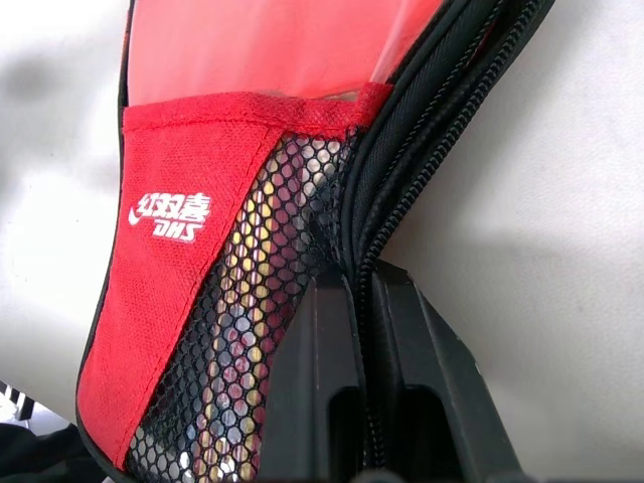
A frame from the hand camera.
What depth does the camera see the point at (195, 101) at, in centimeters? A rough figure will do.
13cm

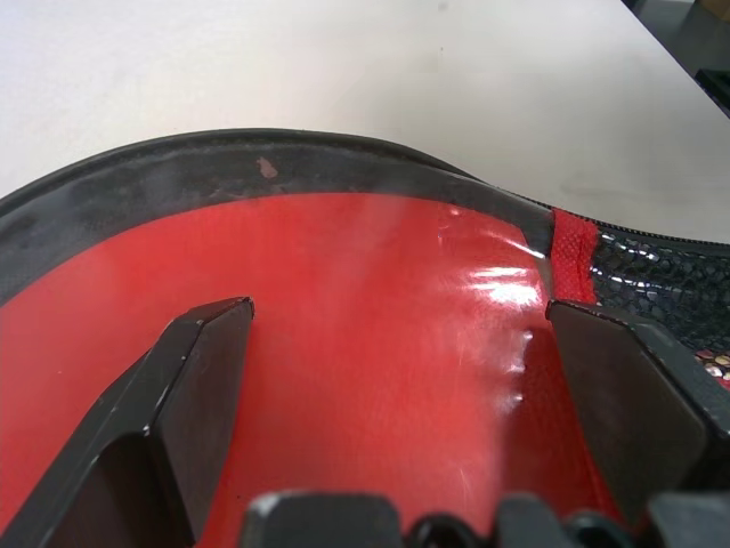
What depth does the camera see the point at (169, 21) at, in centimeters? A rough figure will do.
26cm

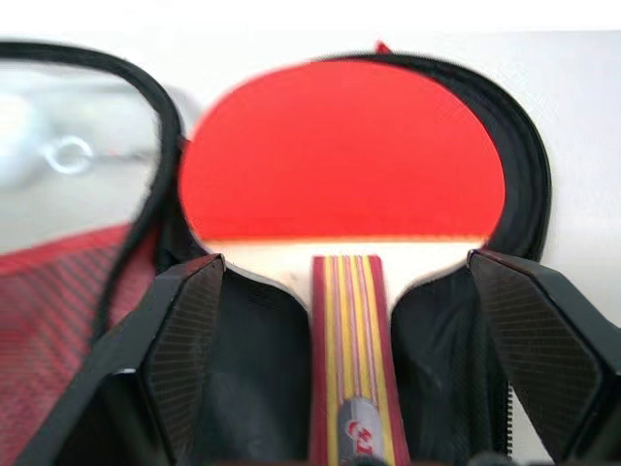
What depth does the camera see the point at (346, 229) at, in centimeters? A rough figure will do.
16cm

